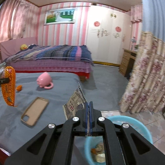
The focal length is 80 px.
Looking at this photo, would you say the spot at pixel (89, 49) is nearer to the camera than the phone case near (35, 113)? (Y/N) N.
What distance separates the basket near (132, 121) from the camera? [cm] 24.2 centimeters.
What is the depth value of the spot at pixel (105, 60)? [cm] 256.4 centimeters.
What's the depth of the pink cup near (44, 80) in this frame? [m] 0.390 meters.
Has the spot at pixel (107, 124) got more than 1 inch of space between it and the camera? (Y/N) Y.
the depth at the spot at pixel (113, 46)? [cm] 231.1 centimeters.
